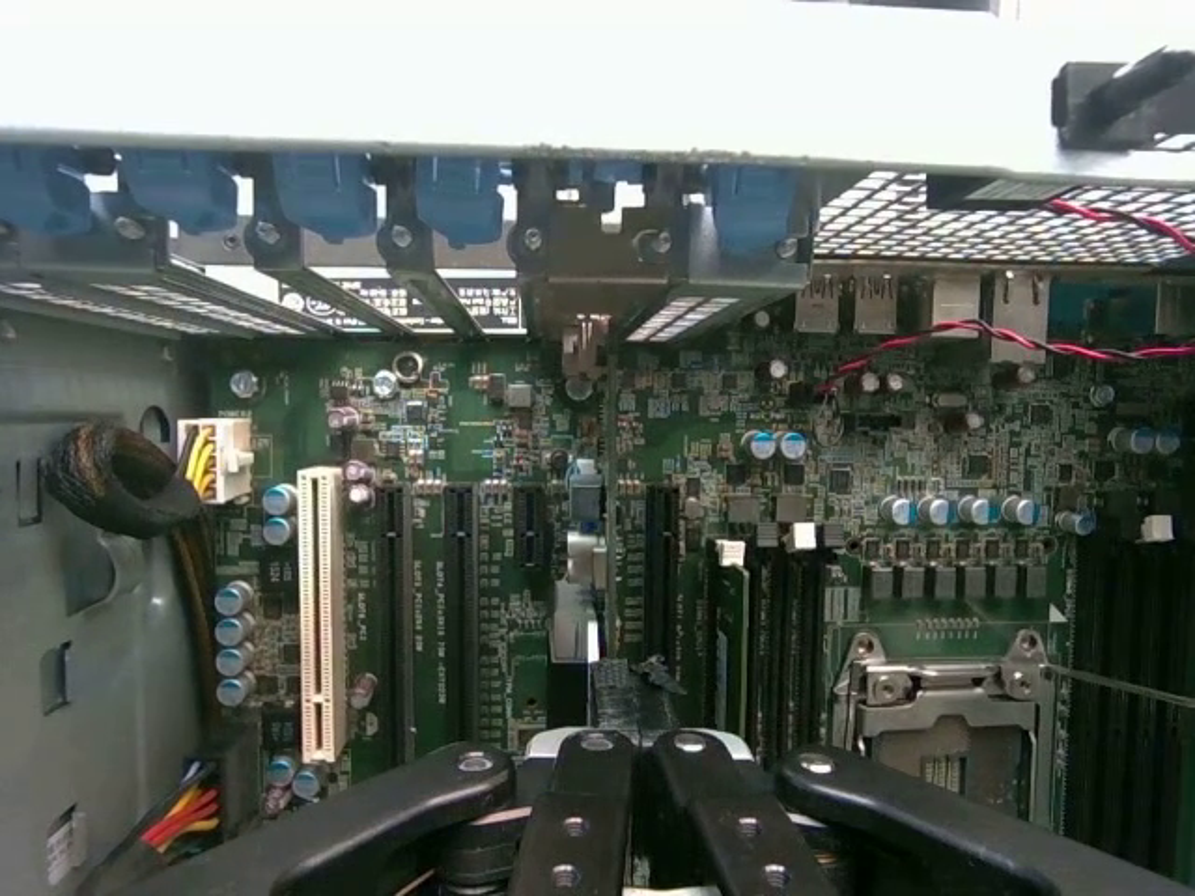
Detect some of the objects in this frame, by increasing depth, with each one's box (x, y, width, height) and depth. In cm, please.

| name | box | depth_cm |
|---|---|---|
| blue plastic clip | [0, 146, 91, 91] | 9.9 |
| blue plastic clip | [120, 149, 117, 86] | 10.1 |
| blue plastic clip | [273, 153, 106, 90] | 10.2 |
| blue plastic clip | [415, 157, 89, 91] | 10.4 |
| blue plastic clip | [710, 166, 89, 90] | 10.5 |
| black cable bundle | [45, 422, 157, 117] | 15.9 |
| white power connector | [177, 418, 77, 86] | 20.7 |
| white PCI slot | [297, 467, 50, 296] | 21.3 |
| blue silver capacitor | [261, 517, 34, 30] | 21.5 |
| blue silver capacitor | [261, 483, 36, 34] | 21.5 |
| blue silver capacitor | [213, 581, 41, 35] | 21.5 |
| blue silver capacitor | [217, 672, 39, 35] | 21.6 |
| black memory slot | [377, 483, 38, 282] | 22.2 |
| blue silver capacitor | [779, 431, 29, 32] | 22.4 |
| black memory slot | [644, 483, 36, 187] | 22.5 |
| black memory slot | [443, 485, 37, 254] | 22.6 |
| black memory slot | [745, 541, 30, 219] | 22.7 |
| black memory slot | [782, 556, 43, 196] | 23.3 |
| blue silver capacitor | [1107, 426, 49, 29] | 23.6 |

